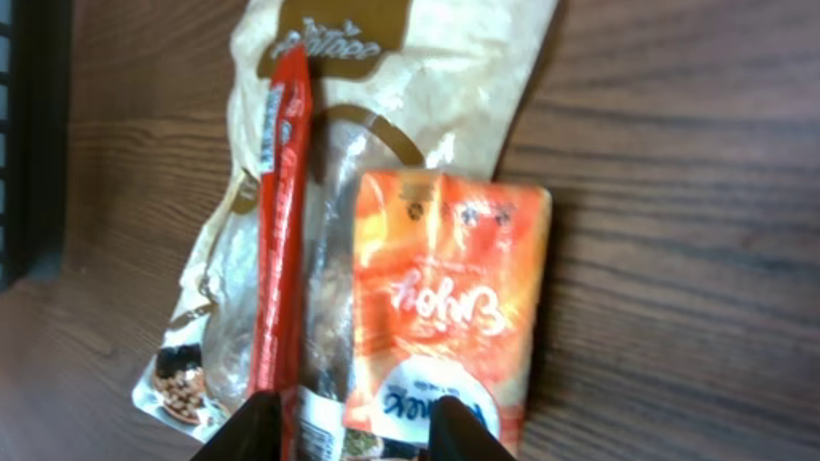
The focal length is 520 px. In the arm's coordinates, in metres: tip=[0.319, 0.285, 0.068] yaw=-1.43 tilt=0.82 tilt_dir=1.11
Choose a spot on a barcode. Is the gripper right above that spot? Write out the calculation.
Barcode: pixel (313, 447)
Spot straight below the gripper: (497, 365)
Offset right in the image ≈ -0.065 m
Offset up in the image ≈ -0.038 m
Image right, in the arm's axes = (cos(yaw), sin(yaw)) = (cos(-1.43), sin(-1.43)) = (0.140, -0.990)
Image up, in the arm's axes = (-sin(yaw), cos(yaw)) = (0.990, 0.140)
Move = offset right * image right + offset up * image up = -0.065 * (0.140, -0.990) + (-0.038) * (0.990, 0.140) = (-0.047, 0.059) m
Target = tip + move = (0.319, 0.285) + (-0.047, 0.059) = (0.272, 0.344) m
Distance to move = sqrt((-0.047)^2 + 0.059^2) = 0.075 m
Lined up (within 0.02 m)? 0.075 >= 0.02, so no
